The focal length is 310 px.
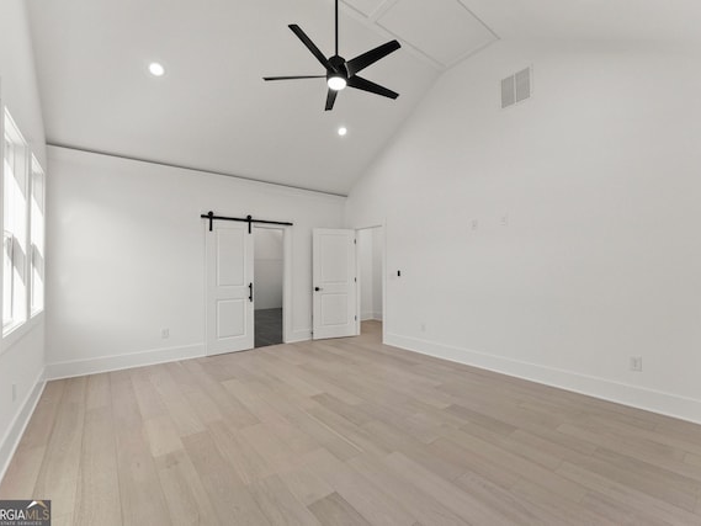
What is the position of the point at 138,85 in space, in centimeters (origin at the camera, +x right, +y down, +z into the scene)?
(-238, -201, 369)

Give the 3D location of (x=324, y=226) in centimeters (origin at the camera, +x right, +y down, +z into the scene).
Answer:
(-50, -76, 646)

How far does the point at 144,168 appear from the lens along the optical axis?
467 cm

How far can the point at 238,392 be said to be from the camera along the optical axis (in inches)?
139

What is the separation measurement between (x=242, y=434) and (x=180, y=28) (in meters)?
3.92

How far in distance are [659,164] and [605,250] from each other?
894 millimetres

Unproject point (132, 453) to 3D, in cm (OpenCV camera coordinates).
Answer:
(-160, 141, 241)

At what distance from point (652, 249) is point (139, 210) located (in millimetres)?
6148

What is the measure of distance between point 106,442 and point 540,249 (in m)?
4.57

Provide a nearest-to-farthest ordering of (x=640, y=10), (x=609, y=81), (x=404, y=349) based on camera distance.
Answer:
(x=640, y=10) < (x=609, y=81) < (x=404, y=349)

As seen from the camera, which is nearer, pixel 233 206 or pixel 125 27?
pixel 125 27

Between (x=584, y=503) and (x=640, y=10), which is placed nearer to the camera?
(x=584, y=503)

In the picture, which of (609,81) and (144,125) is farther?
(144,125)

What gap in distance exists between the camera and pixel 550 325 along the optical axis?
3510mm

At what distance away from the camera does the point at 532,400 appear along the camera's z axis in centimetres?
309

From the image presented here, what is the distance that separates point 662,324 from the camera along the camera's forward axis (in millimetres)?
2773

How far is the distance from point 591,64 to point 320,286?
499 centimetres

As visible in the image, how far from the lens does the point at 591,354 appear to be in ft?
10.5

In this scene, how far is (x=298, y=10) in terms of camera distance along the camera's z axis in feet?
11.2

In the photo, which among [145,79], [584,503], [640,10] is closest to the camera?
[584,503]

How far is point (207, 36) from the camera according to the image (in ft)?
11.1

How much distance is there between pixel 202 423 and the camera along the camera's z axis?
2834 millimetres

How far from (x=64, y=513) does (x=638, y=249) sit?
4.76m
